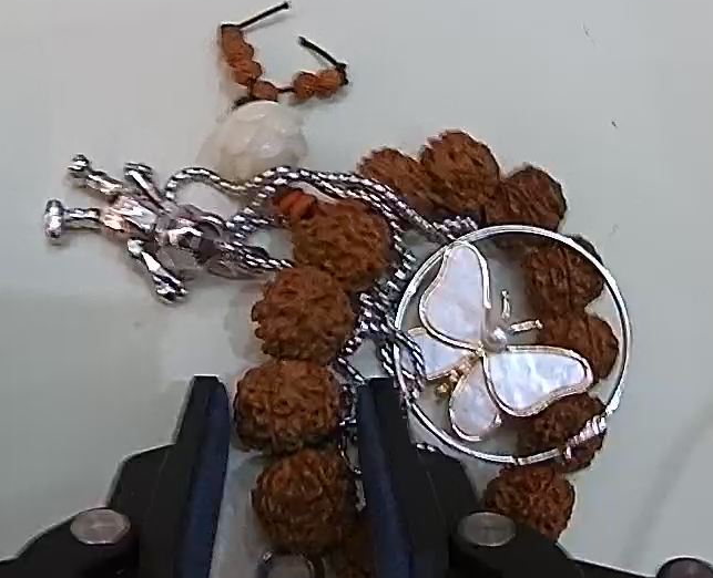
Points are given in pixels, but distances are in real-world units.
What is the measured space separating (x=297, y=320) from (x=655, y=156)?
12.2 cm

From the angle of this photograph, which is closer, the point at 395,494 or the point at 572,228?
the point at 395,494

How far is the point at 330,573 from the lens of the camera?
0.400 ft

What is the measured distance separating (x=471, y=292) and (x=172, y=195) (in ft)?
0.214

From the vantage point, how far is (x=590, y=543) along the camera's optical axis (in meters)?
0.139

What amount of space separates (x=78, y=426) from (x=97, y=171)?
0.052 metres

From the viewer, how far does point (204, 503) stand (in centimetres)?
8.8

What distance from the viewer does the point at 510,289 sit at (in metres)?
0.148

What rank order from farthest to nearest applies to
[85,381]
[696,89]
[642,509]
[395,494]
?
[696,89], [642,509], [85,381], [395,494]

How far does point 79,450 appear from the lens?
11.6cm

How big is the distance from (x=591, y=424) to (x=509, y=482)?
0.021m

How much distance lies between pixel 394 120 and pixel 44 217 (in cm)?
8.2

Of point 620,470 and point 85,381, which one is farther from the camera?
point 620,470

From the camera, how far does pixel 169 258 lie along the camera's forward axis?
130 millimetres

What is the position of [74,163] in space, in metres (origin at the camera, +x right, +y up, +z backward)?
(-0.056, 0.025, -0.127)

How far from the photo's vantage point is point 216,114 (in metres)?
0.144

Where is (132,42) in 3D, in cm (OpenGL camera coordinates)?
(-5.1, 5.7, -14.4)

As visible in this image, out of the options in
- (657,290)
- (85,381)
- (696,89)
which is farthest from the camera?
(696,89)

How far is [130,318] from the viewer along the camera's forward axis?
12.6cm

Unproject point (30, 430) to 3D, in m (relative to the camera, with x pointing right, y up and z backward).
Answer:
(-0.059, -0.027, -0.114)

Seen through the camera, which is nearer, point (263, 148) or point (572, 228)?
point (263, 148)

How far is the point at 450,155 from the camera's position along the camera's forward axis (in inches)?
5.74
